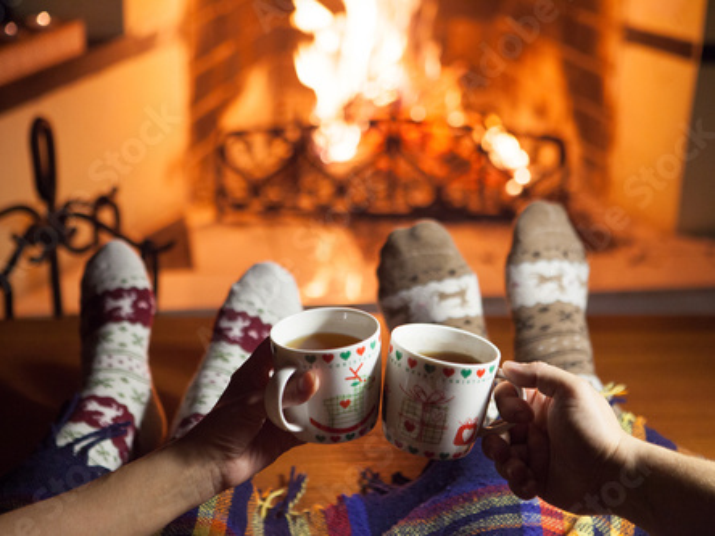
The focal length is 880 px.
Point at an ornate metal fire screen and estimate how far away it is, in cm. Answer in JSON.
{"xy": [384, 174], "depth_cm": 202.8}
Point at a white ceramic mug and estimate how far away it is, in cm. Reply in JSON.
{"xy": [438, 390], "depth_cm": 64.4}
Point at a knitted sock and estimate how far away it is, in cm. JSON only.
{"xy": [113, 353], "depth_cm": 95.1}
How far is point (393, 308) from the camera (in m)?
1.00
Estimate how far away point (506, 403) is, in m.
0.69
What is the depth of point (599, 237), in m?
2.01
